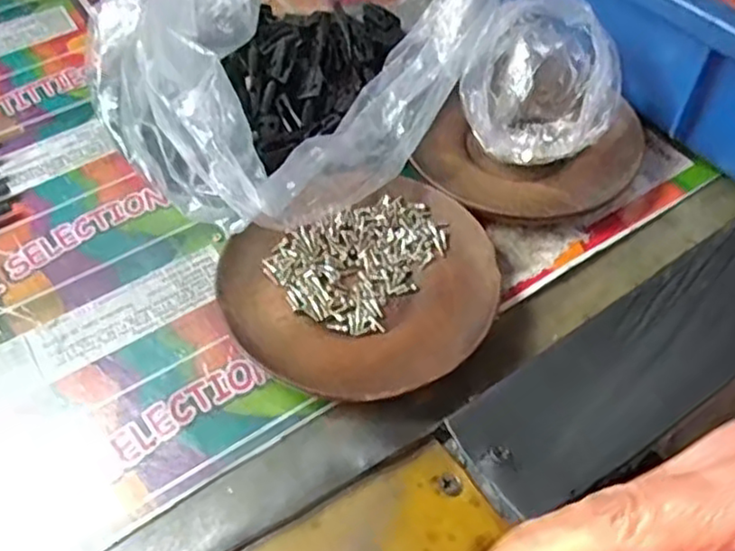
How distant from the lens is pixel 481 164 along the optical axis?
0.34m

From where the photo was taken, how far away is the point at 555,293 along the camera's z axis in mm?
302

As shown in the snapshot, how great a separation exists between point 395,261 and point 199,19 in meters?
0.15

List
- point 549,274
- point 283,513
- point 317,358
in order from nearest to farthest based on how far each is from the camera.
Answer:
point 283,513 < point 317,358 < point 549,274

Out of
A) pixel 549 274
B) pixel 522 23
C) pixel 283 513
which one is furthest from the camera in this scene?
pixel 522 23

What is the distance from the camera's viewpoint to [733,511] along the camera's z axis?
6.45 inches

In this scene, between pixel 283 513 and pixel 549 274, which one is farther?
pixel 549 274

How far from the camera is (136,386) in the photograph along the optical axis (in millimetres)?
279

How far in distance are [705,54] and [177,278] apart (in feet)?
0.82

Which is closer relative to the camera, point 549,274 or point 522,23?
point 549,274

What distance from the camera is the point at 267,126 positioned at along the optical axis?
0.36m

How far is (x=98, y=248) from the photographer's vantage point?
0.32m

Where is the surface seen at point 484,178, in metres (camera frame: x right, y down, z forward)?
(0.057, -0.047, 0.336)

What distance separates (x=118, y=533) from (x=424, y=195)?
188 millimetres

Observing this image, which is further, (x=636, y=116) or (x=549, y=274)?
(x=636, y=116)

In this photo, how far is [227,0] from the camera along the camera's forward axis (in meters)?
0.34

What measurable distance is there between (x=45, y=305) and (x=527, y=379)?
209mm

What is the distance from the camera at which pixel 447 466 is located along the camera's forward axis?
25.7 cm

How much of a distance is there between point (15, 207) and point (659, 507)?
308 mm

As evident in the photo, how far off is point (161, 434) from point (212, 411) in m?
0.02

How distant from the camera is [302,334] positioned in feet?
0.92

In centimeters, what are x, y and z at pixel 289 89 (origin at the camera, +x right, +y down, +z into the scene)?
(-4.1, -9.8, 36.3)

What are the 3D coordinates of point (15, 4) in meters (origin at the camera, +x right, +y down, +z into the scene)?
(-0.223, -0.172, 0.437)
